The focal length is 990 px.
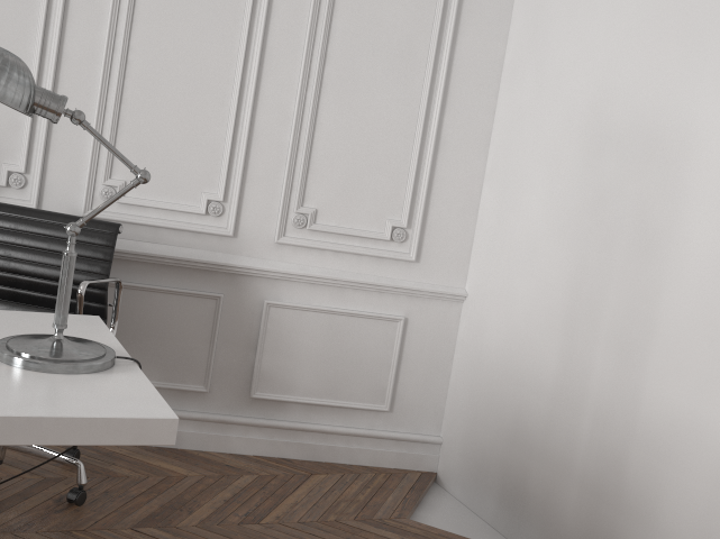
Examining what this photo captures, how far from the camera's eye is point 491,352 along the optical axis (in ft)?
13.1

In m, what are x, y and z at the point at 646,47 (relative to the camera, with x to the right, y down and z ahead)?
(0.97, -0.75, 3.29)

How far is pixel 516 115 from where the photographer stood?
3.96 metres

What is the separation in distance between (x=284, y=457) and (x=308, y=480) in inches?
9.3

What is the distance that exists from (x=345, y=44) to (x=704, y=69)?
4.88ft

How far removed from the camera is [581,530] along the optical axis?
11.2 feet

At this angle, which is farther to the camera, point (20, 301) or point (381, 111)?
point (381, 111)

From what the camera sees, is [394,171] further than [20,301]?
Yes

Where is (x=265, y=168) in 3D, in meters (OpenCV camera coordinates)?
(-0.38, -0.40, 3.99)

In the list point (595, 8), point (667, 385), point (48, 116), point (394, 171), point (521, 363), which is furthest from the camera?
point (394, 171)

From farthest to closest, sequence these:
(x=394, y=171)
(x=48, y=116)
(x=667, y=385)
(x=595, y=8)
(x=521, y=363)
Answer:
(x=394, y=171) > (x=521, y=363) > (x=595, y=8) > (x=667, y=385) > (x=48, y=116)

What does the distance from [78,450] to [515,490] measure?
164cm

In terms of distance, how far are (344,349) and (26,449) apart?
1.30m

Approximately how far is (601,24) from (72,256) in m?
2.12

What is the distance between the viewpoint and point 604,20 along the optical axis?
3.50m

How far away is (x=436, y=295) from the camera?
4.17 meters

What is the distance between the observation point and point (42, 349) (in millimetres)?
2297

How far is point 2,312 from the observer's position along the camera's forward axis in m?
2.73

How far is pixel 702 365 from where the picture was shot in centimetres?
296

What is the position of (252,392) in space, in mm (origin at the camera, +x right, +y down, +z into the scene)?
(-439, 500, 4106)

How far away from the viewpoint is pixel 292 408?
4171 millimetres

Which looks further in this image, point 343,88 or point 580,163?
point 343,88

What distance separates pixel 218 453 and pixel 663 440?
1850 millimetres
